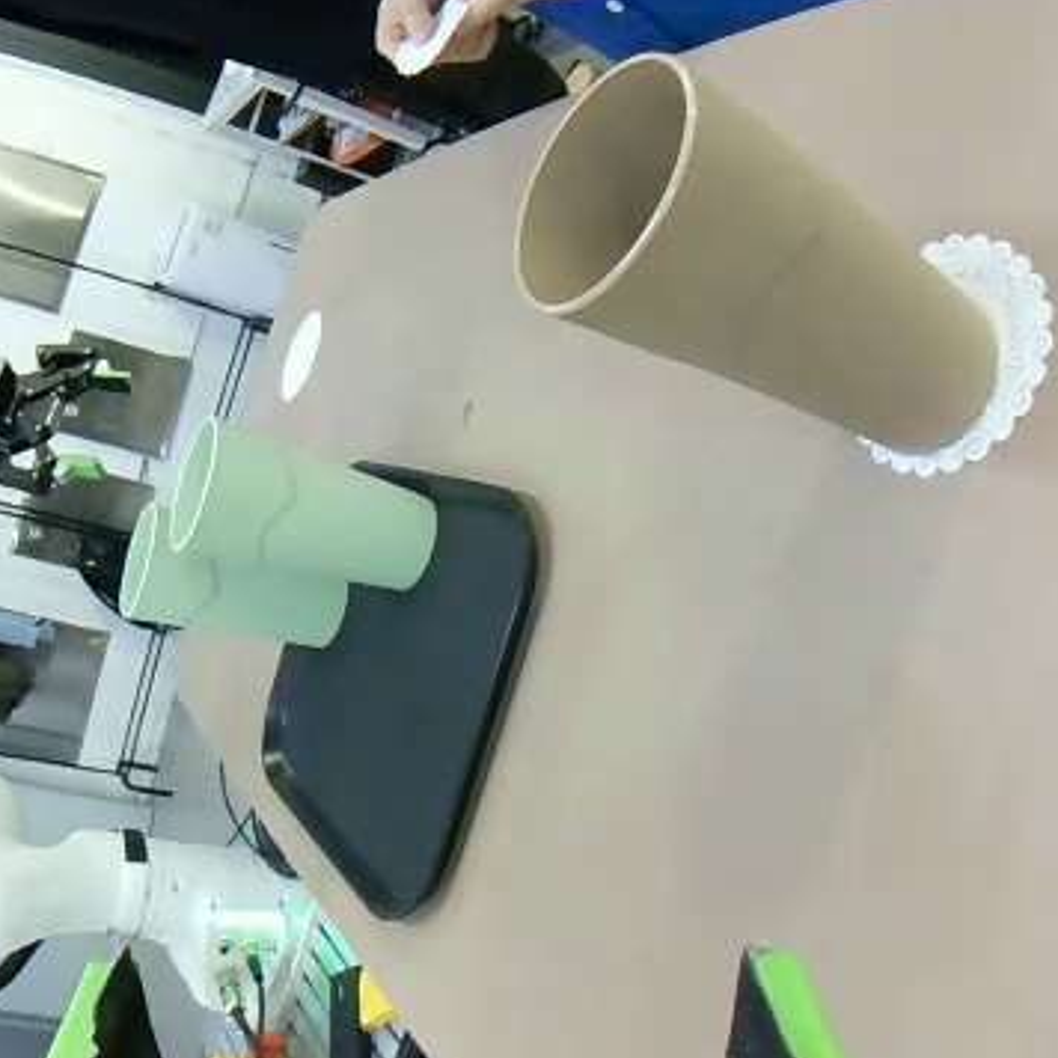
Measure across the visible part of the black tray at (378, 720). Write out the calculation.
Physical size: about 26.3 cm
Edge pixels: (336, 862), (456, 480)
Apparent size = sqrt((456 - 336)^2 + (862 - 480)^2) = 400 px
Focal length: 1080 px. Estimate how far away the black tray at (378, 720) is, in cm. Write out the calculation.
Distance from the camera = focal length * physical size / apparent size = 1080 * 26.3 / 400 = 71.0 cm
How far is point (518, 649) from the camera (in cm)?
58.2
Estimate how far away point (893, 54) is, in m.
0.39
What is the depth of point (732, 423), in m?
0.46
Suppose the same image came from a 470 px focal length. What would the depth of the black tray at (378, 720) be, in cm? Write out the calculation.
Distance from the camera = focal length * physical size / apparent size = 470 * 26.3 / 400 = 30.9 cm
